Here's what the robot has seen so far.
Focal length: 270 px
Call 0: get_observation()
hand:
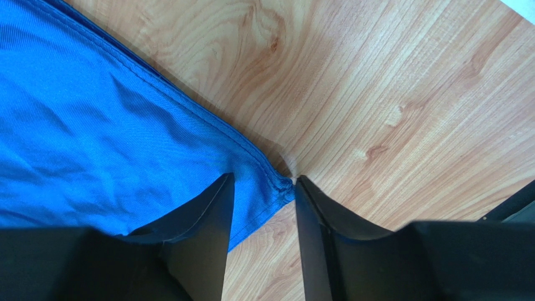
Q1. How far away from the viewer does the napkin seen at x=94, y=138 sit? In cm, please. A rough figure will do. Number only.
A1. 15

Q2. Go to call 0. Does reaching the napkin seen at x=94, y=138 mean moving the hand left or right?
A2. left

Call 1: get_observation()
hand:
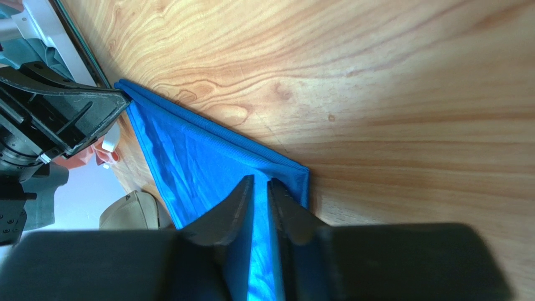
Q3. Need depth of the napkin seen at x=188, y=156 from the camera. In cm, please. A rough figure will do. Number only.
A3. 23

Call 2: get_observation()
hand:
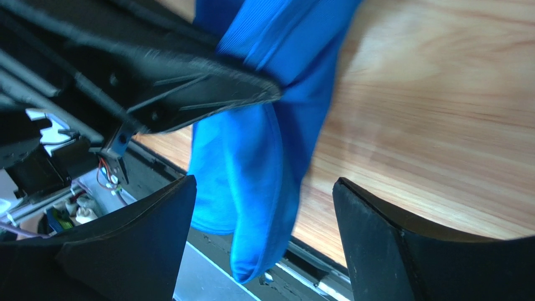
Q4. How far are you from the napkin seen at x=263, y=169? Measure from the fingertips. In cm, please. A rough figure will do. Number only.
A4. 2

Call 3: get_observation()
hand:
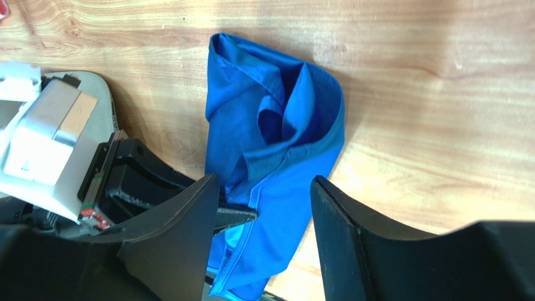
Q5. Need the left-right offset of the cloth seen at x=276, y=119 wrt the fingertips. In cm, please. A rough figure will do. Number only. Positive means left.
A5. -1

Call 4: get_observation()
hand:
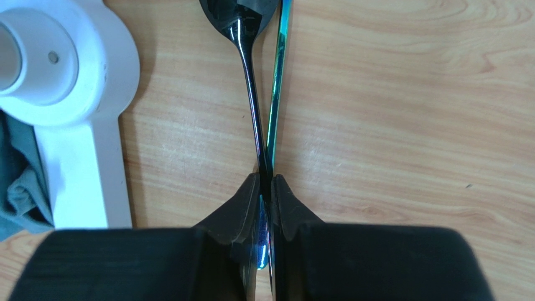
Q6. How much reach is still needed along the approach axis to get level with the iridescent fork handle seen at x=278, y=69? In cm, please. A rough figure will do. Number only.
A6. 4

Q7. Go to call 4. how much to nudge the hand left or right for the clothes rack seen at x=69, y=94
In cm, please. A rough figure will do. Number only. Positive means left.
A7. 8

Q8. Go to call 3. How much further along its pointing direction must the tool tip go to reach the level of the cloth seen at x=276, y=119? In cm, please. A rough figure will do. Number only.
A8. 5

